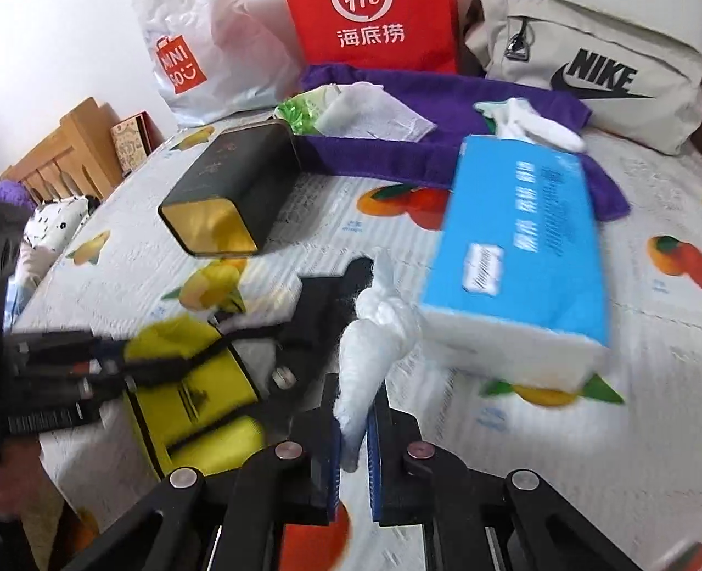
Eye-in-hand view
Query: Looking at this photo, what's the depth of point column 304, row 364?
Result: ~178 mm
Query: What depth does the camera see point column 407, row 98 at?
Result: ~395 mm
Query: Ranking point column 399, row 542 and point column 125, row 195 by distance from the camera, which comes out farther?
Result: Point column 125, row 195
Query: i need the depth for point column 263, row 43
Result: ~403 mm
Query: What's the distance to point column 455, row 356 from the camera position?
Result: ~160 mm
